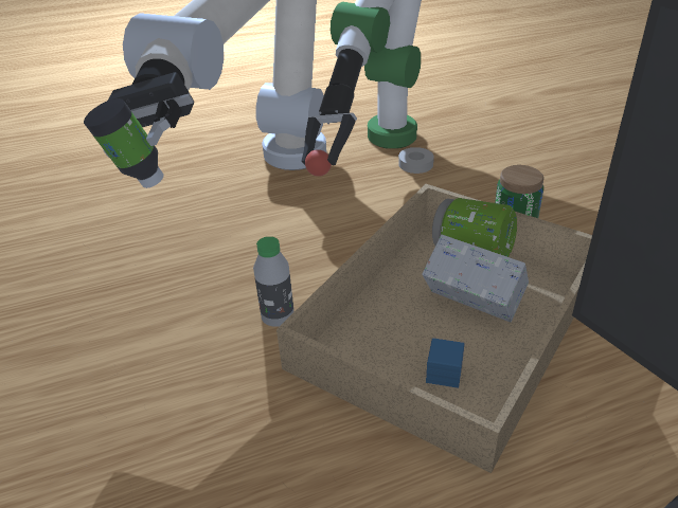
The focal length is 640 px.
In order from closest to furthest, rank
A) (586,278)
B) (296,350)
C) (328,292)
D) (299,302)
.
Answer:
(586,278), (296,350), (328,292), (299,302)

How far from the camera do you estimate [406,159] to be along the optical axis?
4.086ft

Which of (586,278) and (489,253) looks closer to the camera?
(586,278)

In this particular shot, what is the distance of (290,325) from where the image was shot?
2.701 ft

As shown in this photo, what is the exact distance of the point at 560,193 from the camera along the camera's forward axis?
1.166 metres

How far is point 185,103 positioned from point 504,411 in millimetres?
536

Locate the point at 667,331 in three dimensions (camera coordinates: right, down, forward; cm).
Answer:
(31.4, 7.4, 60.0)

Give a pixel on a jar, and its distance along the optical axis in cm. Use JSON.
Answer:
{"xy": [477, 224], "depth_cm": 92.0}

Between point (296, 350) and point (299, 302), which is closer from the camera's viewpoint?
point (296, 350)

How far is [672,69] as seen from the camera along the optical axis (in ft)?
1.641

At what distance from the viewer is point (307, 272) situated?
1.018 metres

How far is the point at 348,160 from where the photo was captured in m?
1.288

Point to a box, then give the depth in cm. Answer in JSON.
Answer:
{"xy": [476, 277], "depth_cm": 87.5}

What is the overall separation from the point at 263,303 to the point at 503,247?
0.357 meters

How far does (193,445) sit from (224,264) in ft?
1.122

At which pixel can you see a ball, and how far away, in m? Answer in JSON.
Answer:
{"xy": [317, 163], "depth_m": 1.078}

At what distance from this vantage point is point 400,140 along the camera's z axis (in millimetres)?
1303

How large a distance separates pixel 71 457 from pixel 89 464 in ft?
0.084

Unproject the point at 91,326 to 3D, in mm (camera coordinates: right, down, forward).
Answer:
(-355, 104, 943)

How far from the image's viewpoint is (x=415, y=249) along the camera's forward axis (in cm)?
104.8
